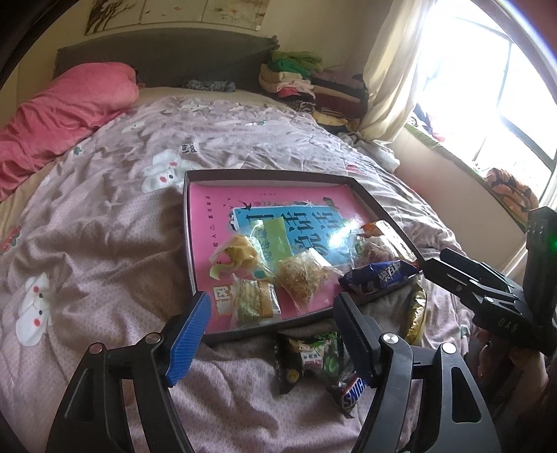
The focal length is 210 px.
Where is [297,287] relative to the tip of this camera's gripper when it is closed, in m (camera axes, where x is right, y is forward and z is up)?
(0.022, 0.061, -0.009)

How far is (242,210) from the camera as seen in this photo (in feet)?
0.933

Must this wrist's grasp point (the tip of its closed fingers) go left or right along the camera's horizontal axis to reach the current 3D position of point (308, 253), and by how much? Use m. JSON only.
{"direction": "right", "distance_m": 0.034}

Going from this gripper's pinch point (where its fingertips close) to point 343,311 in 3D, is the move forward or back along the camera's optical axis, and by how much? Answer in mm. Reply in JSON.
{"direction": "back", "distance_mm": 31}

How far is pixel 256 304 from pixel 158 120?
2.031ft

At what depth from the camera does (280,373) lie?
0.143 metres

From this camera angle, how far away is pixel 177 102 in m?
0.687

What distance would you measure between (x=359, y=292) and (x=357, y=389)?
0.098 m

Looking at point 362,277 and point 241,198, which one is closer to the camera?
point 362,277

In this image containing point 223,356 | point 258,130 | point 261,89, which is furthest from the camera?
point 261,89

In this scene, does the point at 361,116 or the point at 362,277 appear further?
the point at 361,116

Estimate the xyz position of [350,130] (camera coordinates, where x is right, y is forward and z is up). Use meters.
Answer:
(0.662, 1.612, 0.934)

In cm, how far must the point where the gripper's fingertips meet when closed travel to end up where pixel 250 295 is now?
4.3

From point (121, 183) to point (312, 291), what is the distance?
0.297 meters

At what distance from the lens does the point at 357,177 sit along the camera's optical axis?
485 mm

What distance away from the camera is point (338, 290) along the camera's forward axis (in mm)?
224

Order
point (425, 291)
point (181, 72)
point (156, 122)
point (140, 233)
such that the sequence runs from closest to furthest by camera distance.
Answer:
point (140, 233), point (425, 291), point (156, 122), point (181, 72)

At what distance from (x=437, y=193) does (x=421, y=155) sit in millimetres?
350

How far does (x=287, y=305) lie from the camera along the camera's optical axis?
0.180m

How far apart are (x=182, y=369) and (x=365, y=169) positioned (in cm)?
63.8

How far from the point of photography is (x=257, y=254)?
0.663 ft

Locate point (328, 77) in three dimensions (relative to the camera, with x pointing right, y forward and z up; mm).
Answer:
(477, 1459, 1418)

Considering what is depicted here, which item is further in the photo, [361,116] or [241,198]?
[361,116]

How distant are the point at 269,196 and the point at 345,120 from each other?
1740mm

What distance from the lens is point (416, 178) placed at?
57.90 inches

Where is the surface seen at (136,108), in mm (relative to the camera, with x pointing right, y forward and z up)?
(-515, 578, 487)

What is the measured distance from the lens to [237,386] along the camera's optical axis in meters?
0.123
